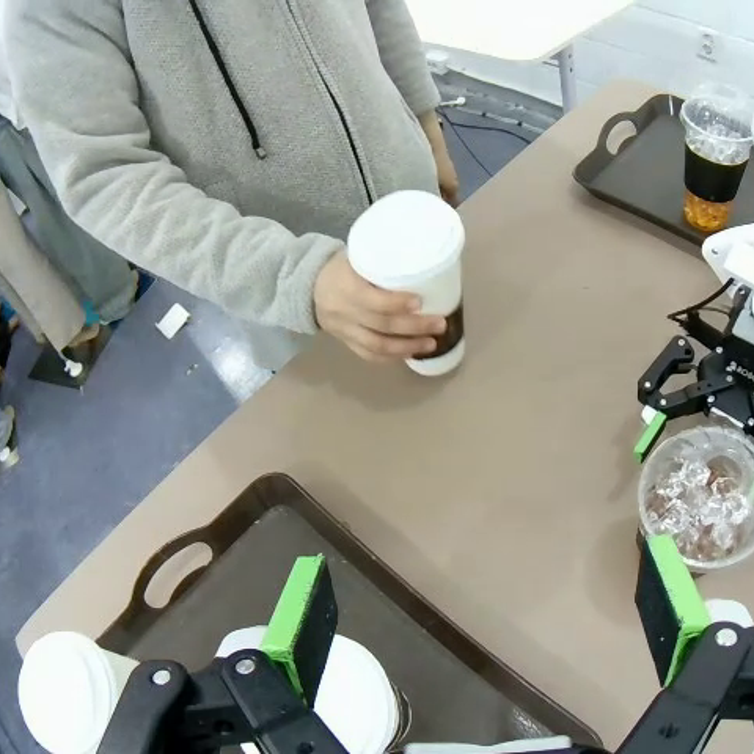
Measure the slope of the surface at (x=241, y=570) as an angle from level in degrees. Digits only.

1

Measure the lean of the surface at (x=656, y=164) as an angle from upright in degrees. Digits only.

89

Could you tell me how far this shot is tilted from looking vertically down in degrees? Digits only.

36

